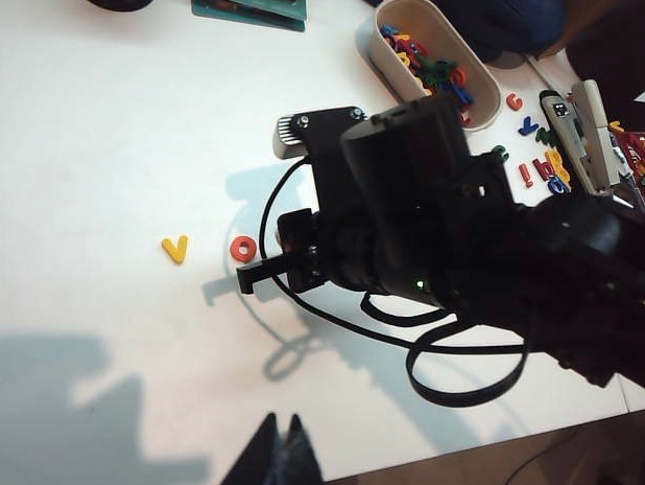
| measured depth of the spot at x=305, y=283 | 333 millimetres |
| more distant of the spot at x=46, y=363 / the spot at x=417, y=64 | the spot at x=417, y=64 |
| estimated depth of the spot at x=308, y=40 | 560 millimetres |
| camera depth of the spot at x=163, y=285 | 409 millimetres |
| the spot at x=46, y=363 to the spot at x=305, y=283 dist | 207 millimetres |
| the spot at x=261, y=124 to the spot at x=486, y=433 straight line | 389 millimetres |
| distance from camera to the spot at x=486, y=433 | 476 millimetres |
